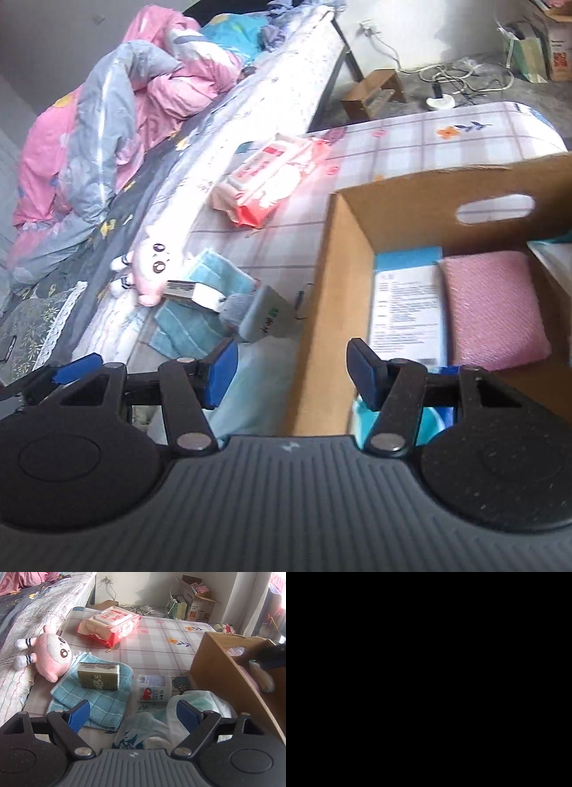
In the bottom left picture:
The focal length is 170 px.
distance from camera to the pink plush toy at (52, 656), in cm?
=> It's about 28.9 centimetres away.
How long is the green packet at (99, 676) in actual size, in cm?
=> It measures roughly 7.6 centimetres.
What's the z-distance of the blue cloth at (95, 699) from the camera, in cm?
=> Somewhere near 30.5 centimetres.
